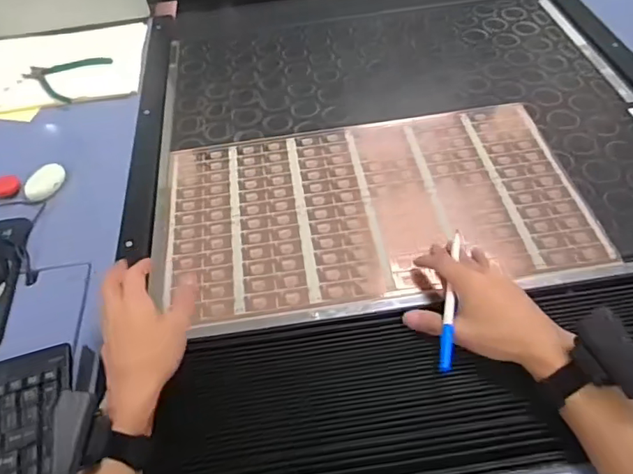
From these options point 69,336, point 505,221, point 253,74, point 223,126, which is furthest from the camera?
point 253,74

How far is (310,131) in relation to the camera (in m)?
0.772

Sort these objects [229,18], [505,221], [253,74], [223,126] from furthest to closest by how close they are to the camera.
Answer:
[229,18] → [253,74] → [223,126] → [505,221]

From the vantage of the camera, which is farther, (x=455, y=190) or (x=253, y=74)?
(x=253, y=74)

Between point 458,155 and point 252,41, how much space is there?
0.456 metres

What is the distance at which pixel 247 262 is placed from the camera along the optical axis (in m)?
0.621

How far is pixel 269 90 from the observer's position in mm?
842

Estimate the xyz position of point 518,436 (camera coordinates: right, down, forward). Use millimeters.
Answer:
(182, 180, 474)

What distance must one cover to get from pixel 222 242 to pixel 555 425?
404mm

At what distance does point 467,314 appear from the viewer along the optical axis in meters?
0.507

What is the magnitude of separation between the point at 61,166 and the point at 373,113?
468 mm

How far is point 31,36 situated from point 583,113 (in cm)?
97.8

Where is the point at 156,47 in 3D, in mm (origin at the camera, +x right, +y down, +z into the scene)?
(-289, -342, 944)

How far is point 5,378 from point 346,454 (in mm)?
345

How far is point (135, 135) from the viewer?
79.6cm

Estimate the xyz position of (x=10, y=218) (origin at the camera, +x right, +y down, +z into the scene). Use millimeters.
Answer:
(-412, -25, 701)

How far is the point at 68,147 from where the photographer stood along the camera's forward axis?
795mm

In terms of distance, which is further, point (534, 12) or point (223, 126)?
point (534, 12)

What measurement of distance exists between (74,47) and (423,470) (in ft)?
2.991

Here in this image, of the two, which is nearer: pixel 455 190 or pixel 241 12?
pixel 455 190

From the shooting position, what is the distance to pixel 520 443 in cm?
47.2

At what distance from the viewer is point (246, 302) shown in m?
0.584

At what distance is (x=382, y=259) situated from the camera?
0.607m
